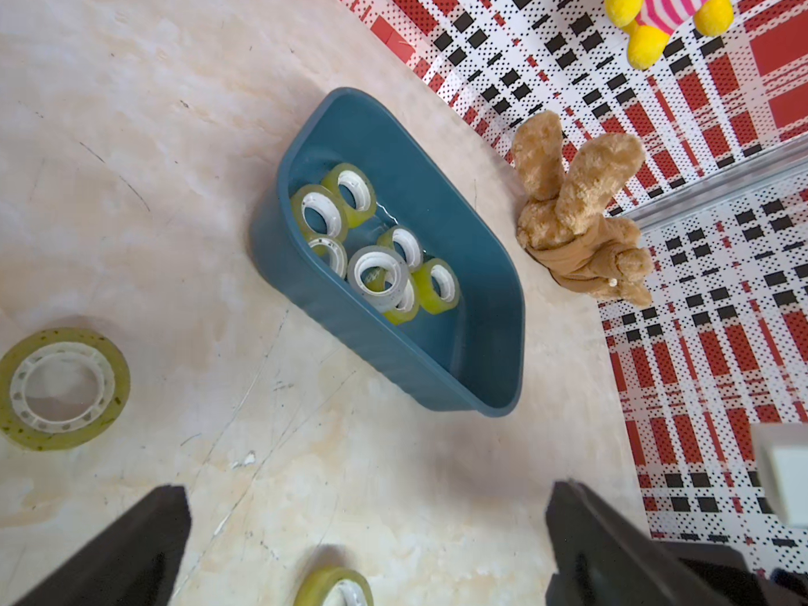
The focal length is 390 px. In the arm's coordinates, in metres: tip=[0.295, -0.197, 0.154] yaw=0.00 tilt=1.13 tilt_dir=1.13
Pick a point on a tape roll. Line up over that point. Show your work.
Tape roll: at (60, 346)
Where the gripper would land: (169, 506)
Error right in the image ≈ -0.063 m
Error up in the image ≈ 0.058 m
Image right, in the arm's axes = (cos(yaw), sin(yaw)) = (cos(0.00), sin(0.00)) = (1.000, 0.000)
Image up, in the arm's axes = (-sin(yaw), cos(yaw)) = (0.000, 1.000)
Move = error right * image right + error up * image up = -0.063 * (1.000, 0.000) + 0.058 * (0.000, 1.000) = (-0.063, 0.058) m
Target = tip + move = (0.295, -0.197) + (-0.063, 0.058) = (0.232, -0.139) m
Length of the move = sqrt((-0.063)^2 + 0.058^2) = 0.086 m
Lined up before the move (within 0.02 m)? 0.086 >= 0.02, so no
